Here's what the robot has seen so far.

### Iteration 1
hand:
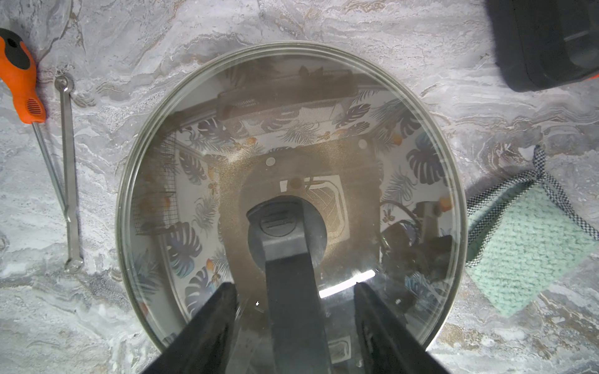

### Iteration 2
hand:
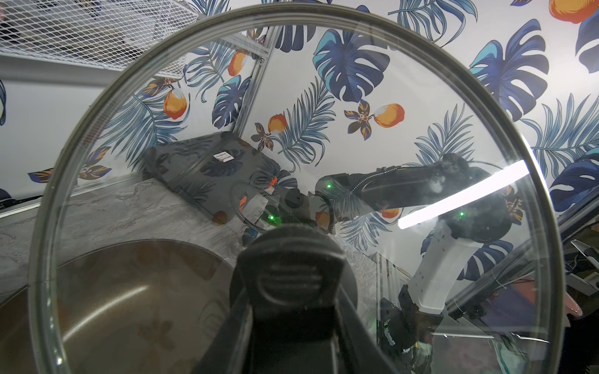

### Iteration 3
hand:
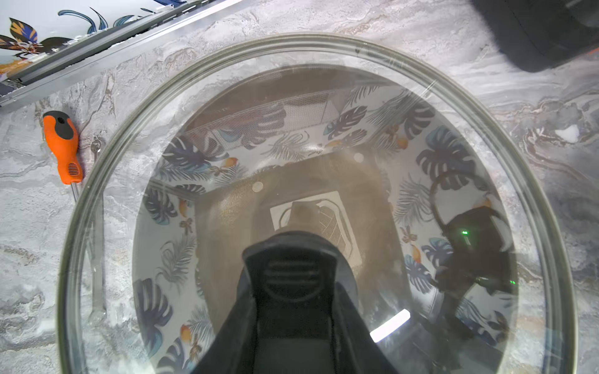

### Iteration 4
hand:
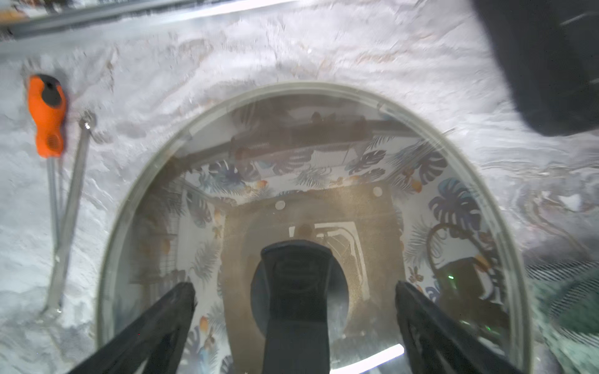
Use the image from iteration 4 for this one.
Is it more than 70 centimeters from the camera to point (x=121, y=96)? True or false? False.
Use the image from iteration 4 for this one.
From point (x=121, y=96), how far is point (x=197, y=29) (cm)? The distance is about 14.2 centimeters.
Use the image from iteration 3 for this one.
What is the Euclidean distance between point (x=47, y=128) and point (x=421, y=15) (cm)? Best guess: 54.3 centimeters.
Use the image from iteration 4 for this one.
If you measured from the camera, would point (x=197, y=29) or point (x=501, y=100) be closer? Pretty sure it's point (x=501, y=100).
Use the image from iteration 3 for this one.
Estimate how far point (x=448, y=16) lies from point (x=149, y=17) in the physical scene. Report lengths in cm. Somewhere around 46.7 centimeters.
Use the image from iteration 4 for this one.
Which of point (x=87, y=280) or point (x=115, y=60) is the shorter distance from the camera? Point (x=87, y=280) is the nearer one.
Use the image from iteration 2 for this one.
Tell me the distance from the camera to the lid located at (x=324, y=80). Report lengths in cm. It's roughly 71.4 centimeters from the lens.
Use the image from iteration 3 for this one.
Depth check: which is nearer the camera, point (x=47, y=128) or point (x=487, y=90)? Pretty sure it's point (x=487, y=90).
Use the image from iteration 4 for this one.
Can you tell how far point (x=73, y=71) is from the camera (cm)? Close to 31.4 centimeters.
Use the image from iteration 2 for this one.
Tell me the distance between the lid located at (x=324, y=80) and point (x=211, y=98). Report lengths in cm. That's roughly 38.3 centimeters.
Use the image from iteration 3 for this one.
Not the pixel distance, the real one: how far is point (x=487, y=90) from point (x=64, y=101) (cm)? I'd say 62.4 centimeters.
